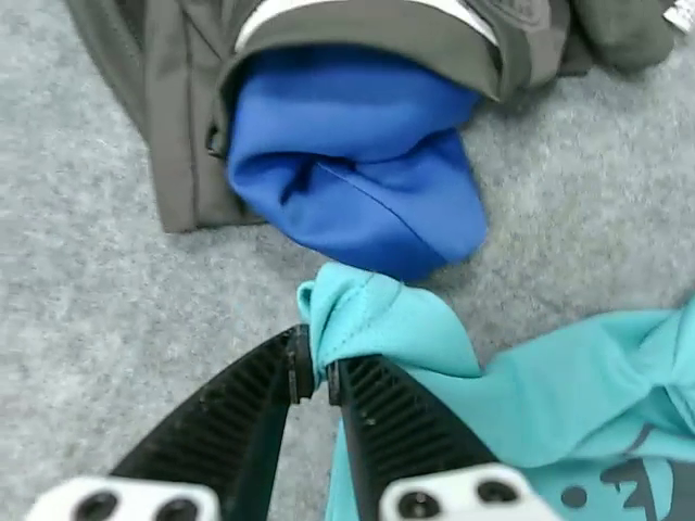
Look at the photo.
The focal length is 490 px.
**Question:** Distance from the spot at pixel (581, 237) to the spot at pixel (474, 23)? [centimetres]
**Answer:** 10.9

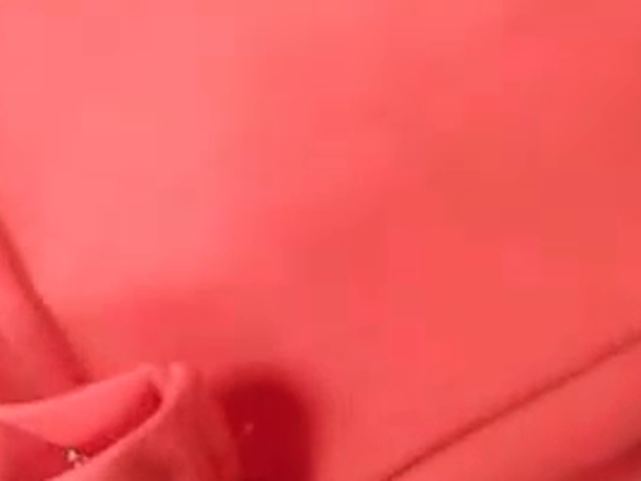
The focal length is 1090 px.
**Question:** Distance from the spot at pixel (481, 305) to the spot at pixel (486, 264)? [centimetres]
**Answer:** 0.5

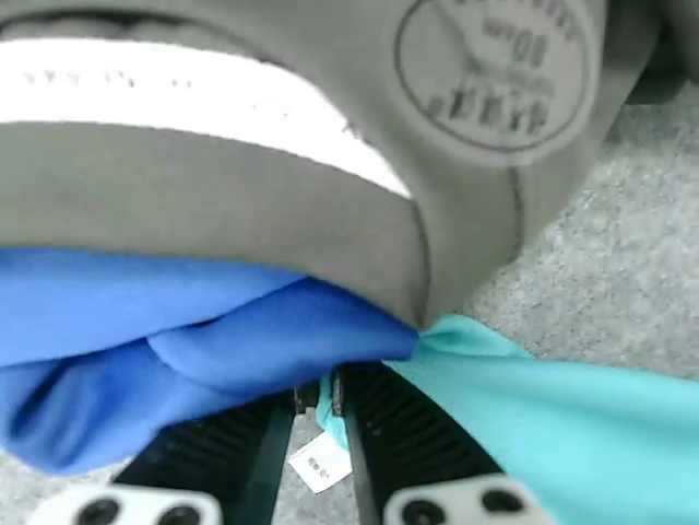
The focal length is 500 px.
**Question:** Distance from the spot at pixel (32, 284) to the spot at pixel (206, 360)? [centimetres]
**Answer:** 3.2

